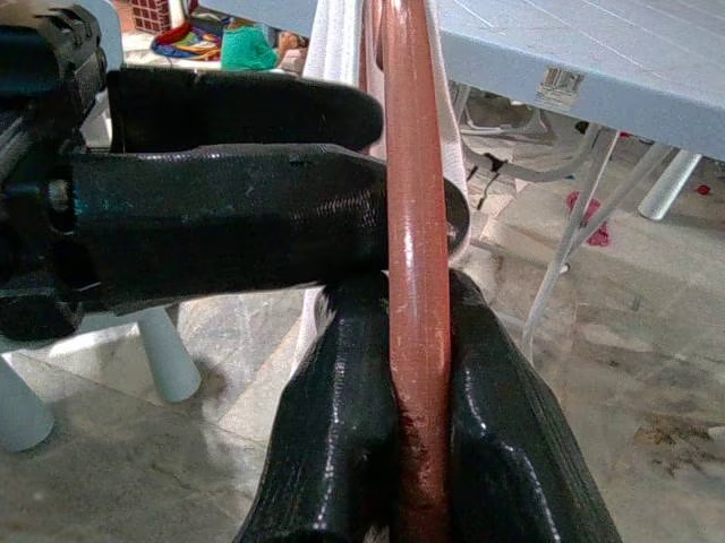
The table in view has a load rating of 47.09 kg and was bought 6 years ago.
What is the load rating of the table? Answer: 47.09 kg
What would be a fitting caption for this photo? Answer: Robot gripper at work in a tiled room
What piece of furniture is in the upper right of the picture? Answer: It is a table with a pale top and thin metal legs.
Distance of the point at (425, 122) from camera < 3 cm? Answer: no
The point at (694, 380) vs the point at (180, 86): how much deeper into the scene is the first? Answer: 99.4 cm
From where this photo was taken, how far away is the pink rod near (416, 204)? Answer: 7.3 cm
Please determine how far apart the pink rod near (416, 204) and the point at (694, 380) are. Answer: 133.6 cm
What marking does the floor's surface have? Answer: The floor has a marbled, streaky grey and beige look.
